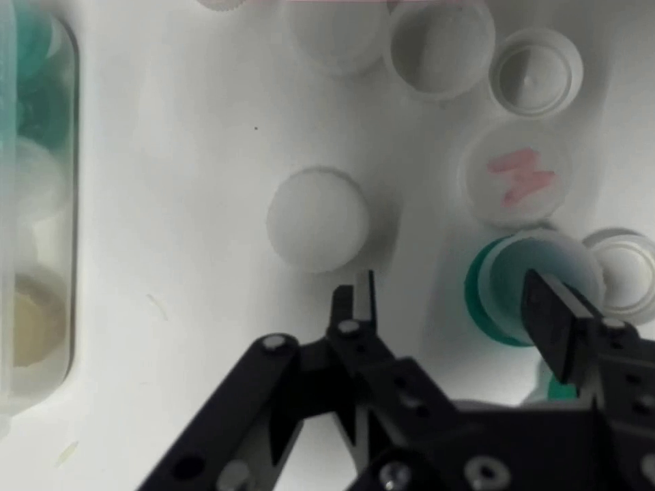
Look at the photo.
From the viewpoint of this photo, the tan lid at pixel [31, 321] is 0.192 m away.
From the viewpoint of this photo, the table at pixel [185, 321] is 0.202 m away.
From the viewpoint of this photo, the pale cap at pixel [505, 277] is 0.166 m away.
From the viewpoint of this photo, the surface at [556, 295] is 0.133 m away.
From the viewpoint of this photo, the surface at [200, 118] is 0.197 m away.
